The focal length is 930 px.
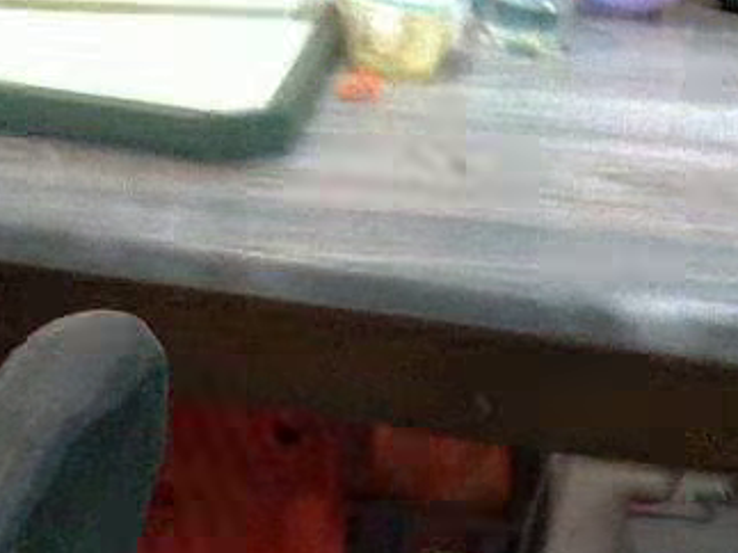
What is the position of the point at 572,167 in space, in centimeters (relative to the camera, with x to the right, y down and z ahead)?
(9.0, -4.8, 41.0)

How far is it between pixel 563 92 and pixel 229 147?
22.2 cm

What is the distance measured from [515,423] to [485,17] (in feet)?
1.157

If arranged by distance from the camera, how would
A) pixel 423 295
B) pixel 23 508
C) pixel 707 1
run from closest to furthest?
pixel 23 508
pixel 423 295
pixel 707 1

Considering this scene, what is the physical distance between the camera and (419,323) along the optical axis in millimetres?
309

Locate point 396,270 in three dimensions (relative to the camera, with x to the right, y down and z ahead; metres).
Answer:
(0.010, -0.002, 0.309)

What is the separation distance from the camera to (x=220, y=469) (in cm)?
60.7

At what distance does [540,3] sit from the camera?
58.9 centimetres

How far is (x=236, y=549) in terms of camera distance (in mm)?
553

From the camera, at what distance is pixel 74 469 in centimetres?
7.3

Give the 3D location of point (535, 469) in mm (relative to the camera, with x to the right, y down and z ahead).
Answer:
(178, 204, 974)

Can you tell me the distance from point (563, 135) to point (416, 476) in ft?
1.983

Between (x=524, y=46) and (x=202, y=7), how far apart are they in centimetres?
21.0

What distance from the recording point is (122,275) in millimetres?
310

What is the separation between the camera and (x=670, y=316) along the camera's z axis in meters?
0.302

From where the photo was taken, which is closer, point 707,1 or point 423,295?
point 423,295

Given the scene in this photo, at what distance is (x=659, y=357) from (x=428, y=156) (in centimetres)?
14.4

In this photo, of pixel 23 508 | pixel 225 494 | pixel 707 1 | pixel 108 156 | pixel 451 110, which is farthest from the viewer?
pixel 707 1

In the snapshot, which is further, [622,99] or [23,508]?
[622,99]

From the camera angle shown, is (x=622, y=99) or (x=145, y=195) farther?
(x=622, y=99)

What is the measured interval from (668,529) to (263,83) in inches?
25.61

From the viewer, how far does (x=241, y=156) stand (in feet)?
1.222

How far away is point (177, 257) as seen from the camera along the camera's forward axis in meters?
0.309
